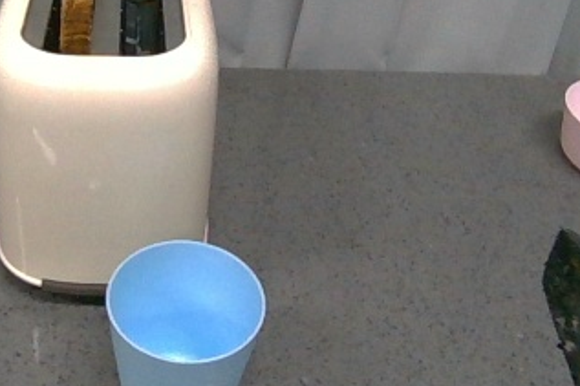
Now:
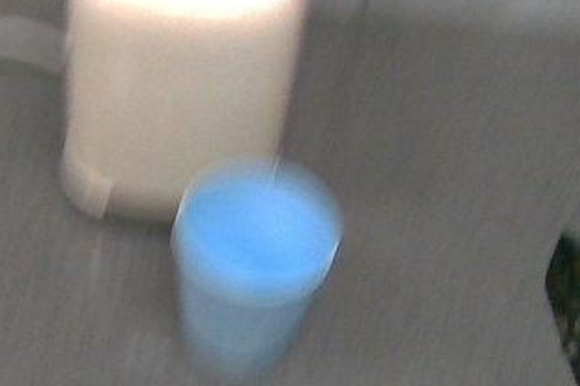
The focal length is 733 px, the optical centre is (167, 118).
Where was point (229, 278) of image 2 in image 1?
[164, 354]
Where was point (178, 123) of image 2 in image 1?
[105, 201]
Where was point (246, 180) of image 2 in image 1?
[175, 252]
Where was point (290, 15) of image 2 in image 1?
[202, 89]
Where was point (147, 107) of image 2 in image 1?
[73, 188]
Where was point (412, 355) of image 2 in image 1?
out of view
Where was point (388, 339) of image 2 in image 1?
out of view
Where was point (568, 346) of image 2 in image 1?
on the gripper
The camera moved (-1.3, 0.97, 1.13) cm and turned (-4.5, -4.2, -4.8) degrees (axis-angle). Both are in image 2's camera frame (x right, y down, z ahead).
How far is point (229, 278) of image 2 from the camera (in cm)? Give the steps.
In image 1: (164, 354)
Lens distortion: small
Corrected for the turn = (164, 354) rotated by (4.5, 4.2, 4.8) degrees = (200, 293)
Disparity in x = 200 - 229 = -29 px
Pixels from centre = 200 - 167 = 33 px
Depth = (focal length · move right - pixels from centre · move ahead) / disparity = (733 · (-1.3) - 33 · 1.13) / (-29) = (-952.9 - 37.29) / (-29) = -990.19 / (-29) = 34.1 cm
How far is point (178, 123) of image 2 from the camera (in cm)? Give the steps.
In image 1: (105, 201)
Lens distortion: small
Corrected for the turn = (105, 201) rotated by (4.5, 4.2, 4.8) degrees = (155, 140)
Disparity in x = 155 - 178 = -23 px
Pixels from centre = 155 - 167 = -12 px
Depth = (focal length · move right - pixels from centre · move ahead) / disparity = (733 · (-1.3) - (-12) · 1.13) / (-23) = (-952.9 - (-13.56)) / (-23) = -939.34 / (-23) = 40.8 cm
